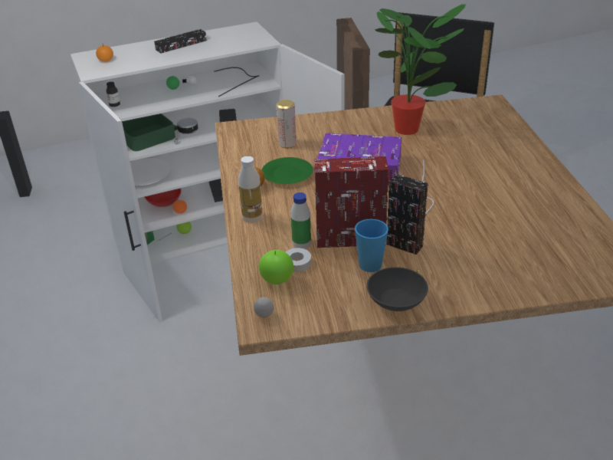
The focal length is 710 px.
what is distance between pixel (379,282) and the plate seen at (287,170)
I need it in cm.
55cm
what is distance between the can seen at (286,123) and the box seen at (406,213)
I need it in cm.
58cm
what is distance between pixel (431,176) and pixel (306,186)
I need it in cm.
34cm
what is distance between pixel (256,281) and pixel (226,143)
I need it in cm.
65cm
what is distance between pixel (254,220) and pixel (403,269)
I need it in cm.
42cm
Which is closer to the camera if you compare the box seen at (406,213) and the can seen at (286,123)?
The box
From this vantage point, how far off is the plate seen at (287,170) in cm?
198cm
